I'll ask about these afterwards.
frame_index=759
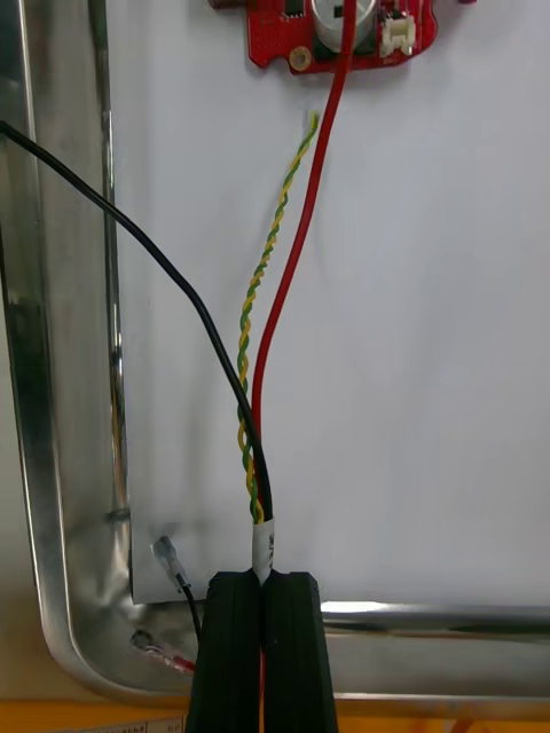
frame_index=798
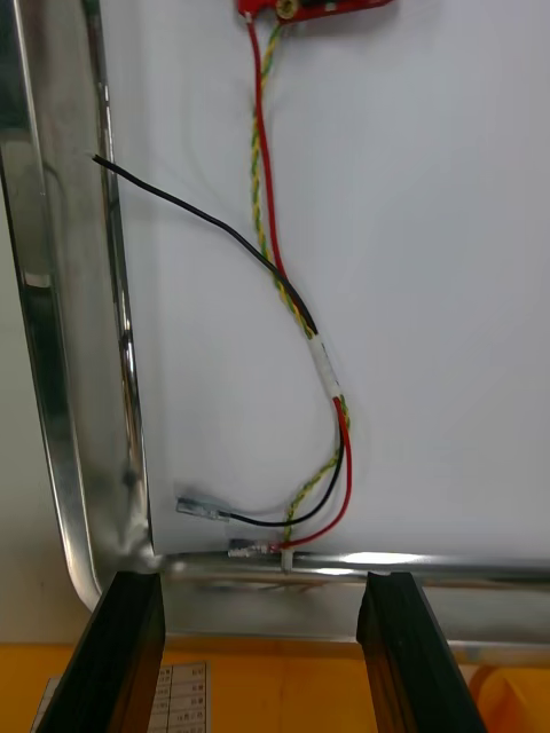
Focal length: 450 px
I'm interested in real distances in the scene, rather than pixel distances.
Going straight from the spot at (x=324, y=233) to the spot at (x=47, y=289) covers 8.9 centimeters.
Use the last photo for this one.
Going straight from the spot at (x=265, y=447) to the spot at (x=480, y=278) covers 9.9 centimeters.
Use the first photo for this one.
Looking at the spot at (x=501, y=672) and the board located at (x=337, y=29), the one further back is the spot at (x=501, y=672).
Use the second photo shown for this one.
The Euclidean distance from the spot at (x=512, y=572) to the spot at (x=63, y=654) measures 21.4 centimeters.
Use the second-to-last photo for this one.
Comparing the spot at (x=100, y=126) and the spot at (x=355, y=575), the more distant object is the spot at (x=355, y=575).
